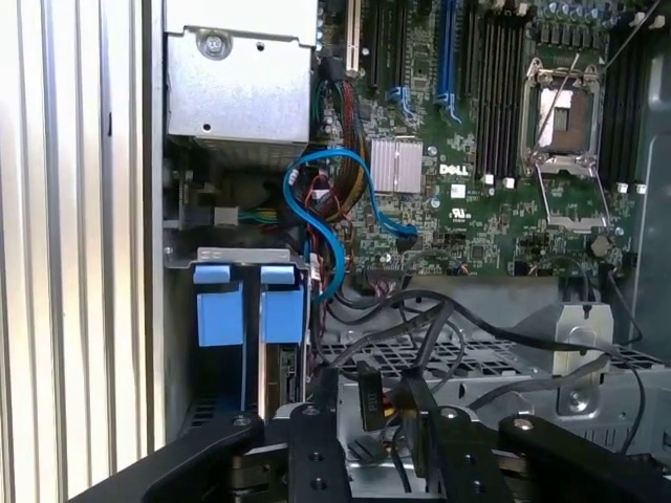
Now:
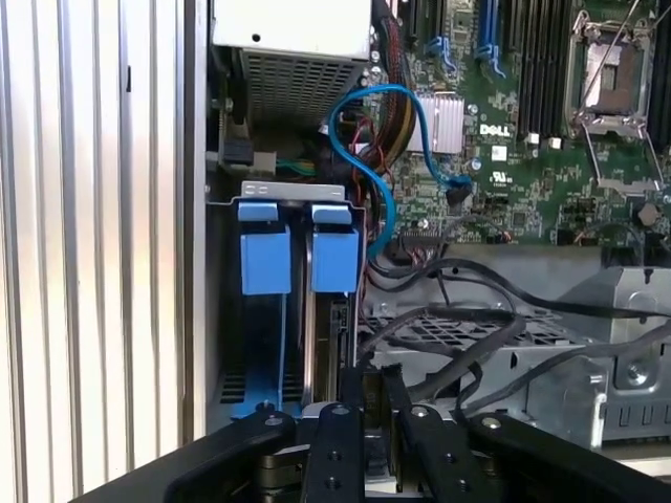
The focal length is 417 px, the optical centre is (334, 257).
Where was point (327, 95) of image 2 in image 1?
[283, 157]
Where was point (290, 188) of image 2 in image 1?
[242, 252]
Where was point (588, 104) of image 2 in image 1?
[542, 144]
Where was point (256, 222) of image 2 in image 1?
[210, 284]
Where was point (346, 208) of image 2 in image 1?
[291, 268]
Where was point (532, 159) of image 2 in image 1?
[489, 197]
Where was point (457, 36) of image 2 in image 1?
[417, 83]
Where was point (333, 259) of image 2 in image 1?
[281, 314]
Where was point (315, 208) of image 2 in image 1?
[263, 269]
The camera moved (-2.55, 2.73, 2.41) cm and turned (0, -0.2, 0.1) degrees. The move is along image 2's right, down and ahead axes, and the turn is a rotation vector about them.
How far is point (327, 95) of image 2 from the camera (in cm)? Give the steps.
Match in image 1: (283, 157)
Lens distortion: small
Without the rotation = (283, 157) rotated by (0, 0.2, -0.1) degrees = (284, 157)
Disparity in y = 157 - 95 = 62 px
Pixels from centre = 157 - 257 = -100 px
Depth = (focal length * move down - pixels from centre * move ahead) / disparity = (417 * 2.73 - (-100) * 2.41) / 62 = (1138.41 - (-241)) / 62 = 1379.41 / 62 = 22.2 cm
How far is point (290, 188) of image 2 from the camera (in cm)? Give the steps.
Match in image 1: (242, 252)
Lens distortion: small
Without the rotation = (242, 252) rotated by (0, 0.2, -0.1) degrees = (244, 252)
Disparity in y = 252 - 188 = 64 px
Pixels from centre = 252 - 257 = -5 px
Depth = (focal length * move down - pixels from centre * move ahead) / disparity = (417 * 2.73 - (-5) * 2.41) / 64 = (1138.41 - (-12.05)) / 64 = 1150.46 / 64 = 18.0 cm
